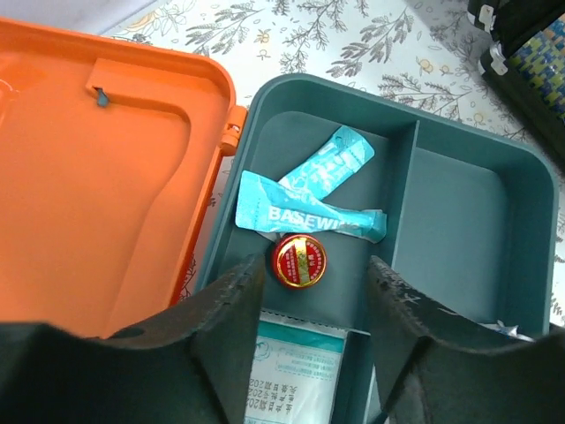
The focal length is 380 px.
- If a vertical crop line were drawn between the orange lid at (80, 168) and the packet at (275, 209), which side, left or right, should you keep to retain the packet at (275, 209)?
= right
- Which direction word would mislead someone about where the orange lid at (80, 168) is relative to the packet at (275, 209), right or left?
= right
